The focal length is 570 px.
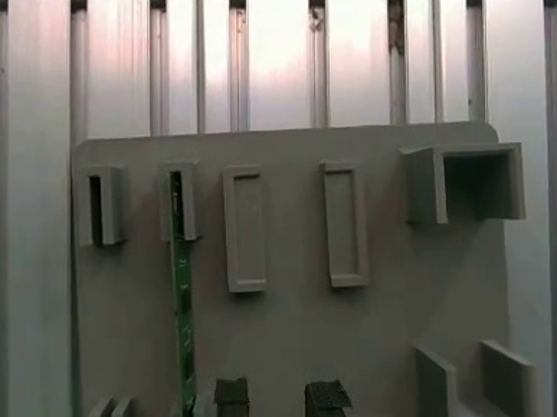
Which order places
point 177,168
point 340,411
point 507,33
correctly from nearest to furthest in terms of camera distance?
point 340,411
point 177,168
point 507,33

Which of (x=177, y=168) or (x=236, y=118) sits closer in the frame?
(x=177, y=168)

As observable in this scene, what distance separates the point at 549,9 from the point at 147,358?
0.879 feet

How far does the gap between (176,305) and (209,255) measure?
0.105ft

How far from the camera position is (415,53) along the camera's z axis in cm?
28.8

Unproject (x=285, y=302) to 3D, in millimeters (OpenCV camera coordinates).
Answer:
(3, 45, 275)

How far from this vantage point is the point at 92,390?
0.271 m

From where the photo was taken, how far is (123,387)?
27.1 cm

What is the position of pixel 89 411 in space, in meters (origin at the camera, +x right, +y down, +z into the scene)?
(-0.090, 0.097, 0.270)

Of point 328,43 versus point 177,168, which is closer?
point 177,168

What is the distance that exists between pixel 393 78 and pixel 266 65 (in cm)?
6.5

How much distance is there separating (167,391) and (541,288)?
191 mm

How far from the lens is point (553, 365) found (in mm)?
296

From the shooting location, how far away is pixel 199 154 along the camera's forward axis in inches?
10.64

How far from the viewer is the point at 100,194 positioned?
25.3 centimetres

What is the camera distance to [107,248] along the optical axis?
10.64 inches

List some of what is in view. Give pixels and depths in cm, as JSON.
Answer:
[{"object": "grey fixture plate", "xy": [387, 328], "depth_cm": 27.9}]

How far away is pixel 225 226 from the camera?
0.888ft
